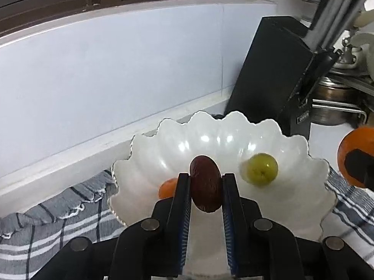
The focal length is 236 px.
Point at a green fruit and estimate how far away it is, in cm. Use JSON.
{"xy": [262, 169], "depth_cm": 32.2}
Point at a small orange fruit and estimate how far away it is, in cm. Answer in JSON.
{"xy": [166, 188], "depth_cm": 29.1}
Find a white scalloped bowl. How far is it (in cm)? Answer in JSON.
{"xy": [296, 204], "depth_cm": 29.1}
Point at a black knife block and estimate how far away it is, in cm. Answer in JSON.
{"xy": [281, 82], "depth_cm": 35.4}
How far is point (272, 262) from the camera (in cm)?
6.0
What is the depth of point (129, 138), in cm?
38.5
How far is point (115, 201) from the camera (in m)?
0.24
